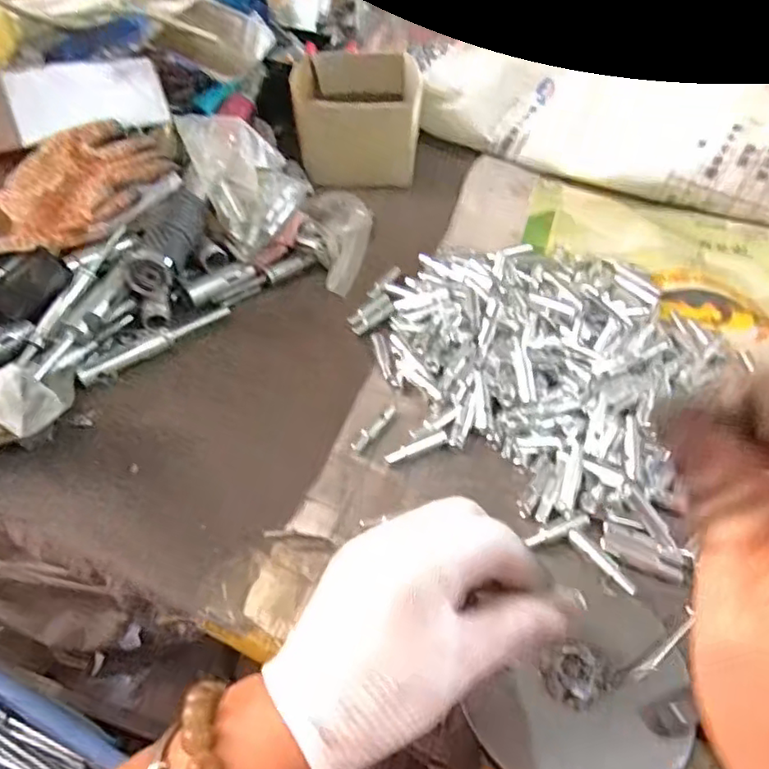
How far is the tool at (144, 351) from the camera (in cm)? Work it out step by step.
Edge pixels: (76, 381), (229, 307)
Physical size parallel to the image plane ≈ 14.4 cm
Size in the image = √((229 − 76)² + (381 − 307)²) = 170 px
Focal length ≈ 630 px
Distance = focal length × physical size / size in the image = 630 × 14.4 / 170 = 53.4 cm
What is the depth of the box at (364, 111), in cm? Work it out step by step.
Edge pixels: (355, 52), (355, 188)
Physical size parallel to the image plane ≈ 16.5 cm
Size in the image = 188 − 52 = 136 px
Distance = focal length × physical size / size in the image = 630 × 16.5 / 136 = 76.4 cm
